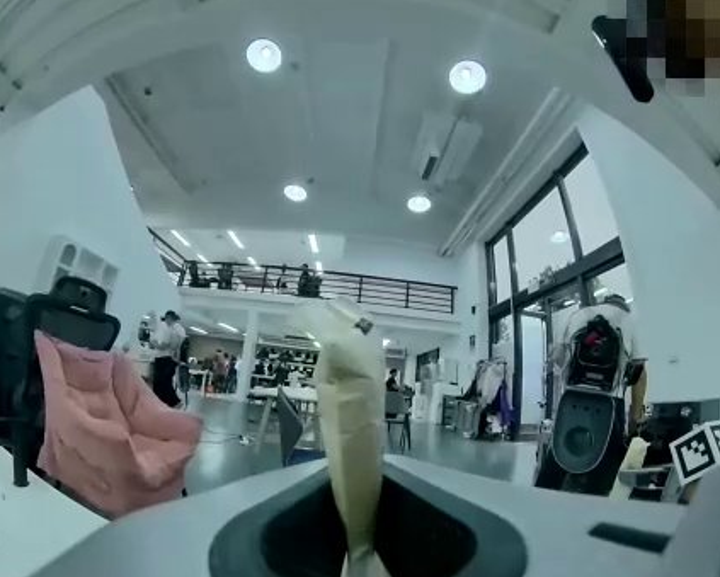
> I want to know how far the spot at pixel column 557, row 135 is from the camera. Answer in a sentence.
It's roughly 3.17 m from the lens.
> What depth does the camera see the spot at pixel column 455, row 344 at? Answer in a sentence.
It's 6.25 m away.
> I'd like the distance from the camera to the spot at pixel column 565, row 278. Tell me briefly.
About 3.26 m from the camera.
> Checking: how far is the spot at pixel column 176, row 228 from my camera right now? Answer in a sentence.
The spot at pixel column 176, row 228 sits about 7.54 m away.
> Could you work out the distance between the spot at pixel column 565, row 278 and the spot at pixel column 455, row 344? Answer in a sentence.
My estimate is 3.46 m.
